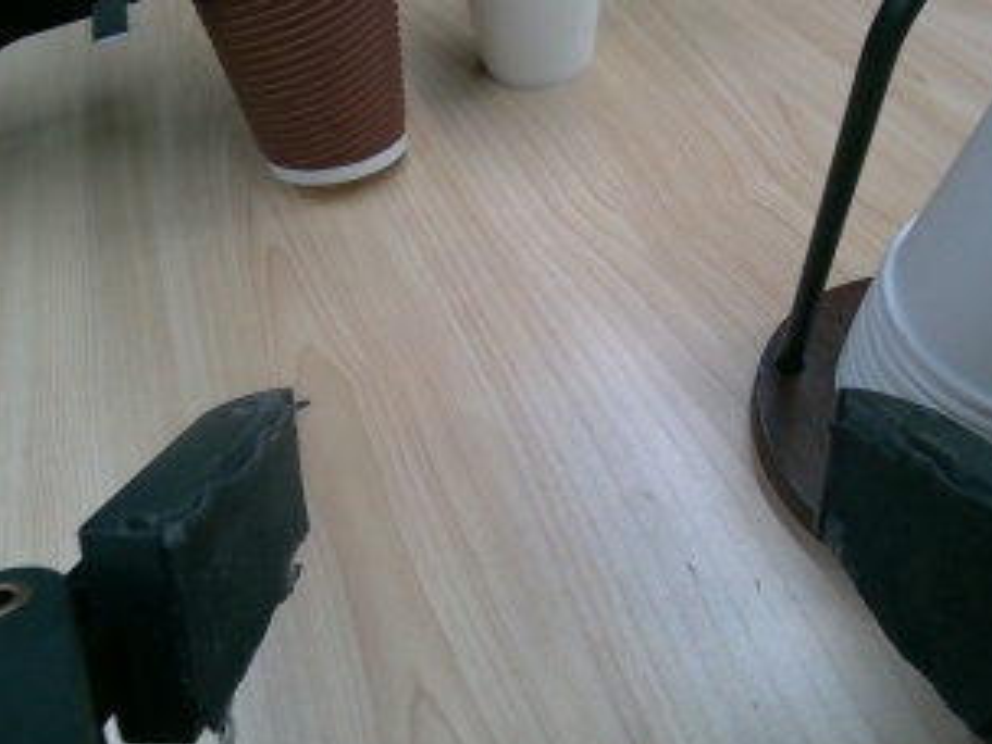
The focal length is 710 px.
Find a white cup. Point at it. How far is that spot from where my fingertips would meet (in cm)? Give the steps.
Where the fingertips would meet: pixel (560, 432), depth ≈ 11.2 cm
White cup: pixel (536, 34), depth ≈ 30.9 cm
Ahead = object depth - fingertip depth = 30.9 - 11.2 = 19.7 cm
Right of the fingertips ≈ 0.6 cm
Down from the fingertips ≈ -16.3 cm
Distance = √(ahead² + right² + down²) = √(19.7² + 0.6² + (-16.3)²) = 25.6 cm
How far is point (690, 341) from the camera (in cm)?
23.8
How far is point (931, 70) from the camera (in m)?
0.307
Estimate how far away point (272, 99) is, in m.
0.263
